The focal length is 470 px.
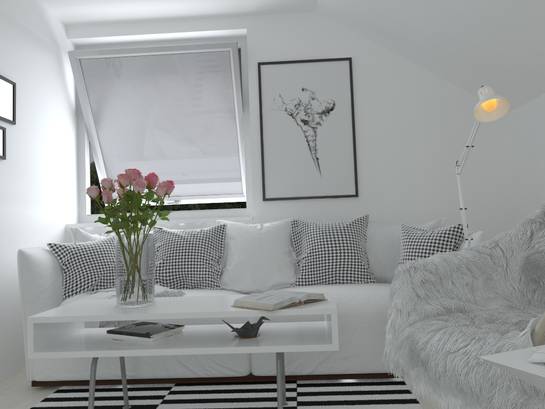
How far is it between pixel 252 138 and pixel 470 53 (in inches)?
63.7

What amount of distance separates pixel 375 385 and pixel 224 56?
2542mm

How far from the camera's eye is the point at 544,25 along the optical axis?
2.43m

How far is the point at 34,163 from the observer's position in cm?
319

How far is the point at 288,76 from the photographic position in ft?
11.9

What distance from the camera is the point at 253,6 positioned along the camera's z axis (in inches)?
139

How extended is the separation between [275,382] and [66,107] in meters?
2.62

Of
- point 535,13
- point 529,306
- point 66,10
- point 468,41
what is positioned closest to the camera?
point 529,306

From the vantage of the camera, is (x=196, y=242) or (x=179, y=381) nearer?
(x=179, y=381)

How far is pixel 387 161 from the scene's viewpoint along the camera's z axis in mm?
3571

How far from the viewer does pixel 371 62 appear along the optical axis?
142 inches

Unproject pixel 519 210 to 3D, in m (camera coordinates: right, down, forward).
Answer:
(1.79, 0.04, 3.43)

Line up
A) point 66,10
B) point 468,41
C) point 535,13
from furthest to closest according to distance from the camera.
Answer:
point 66,10
point 468,41
point 535,13

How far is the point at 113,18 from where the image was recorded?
364 cm

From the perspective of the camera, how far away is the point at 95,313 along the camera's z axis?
1863 millimetres

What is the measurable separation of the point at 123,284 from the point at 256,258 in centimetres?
114

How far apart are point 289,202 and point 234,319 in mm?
1300

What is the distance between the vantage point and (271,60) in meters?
3.65

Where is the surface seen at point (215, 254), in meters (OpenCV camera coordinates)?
(-0.38, 0.33, 3.11)

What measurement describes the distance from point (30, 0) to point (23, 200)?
1377 millimetres

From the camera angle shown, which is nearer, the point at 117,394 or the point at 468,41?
the point at 117,394

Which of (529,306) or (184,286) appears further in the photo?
(184,286)

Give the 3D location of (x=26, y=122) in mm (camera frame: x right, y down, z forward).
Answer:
(-1621, -543, 3115)
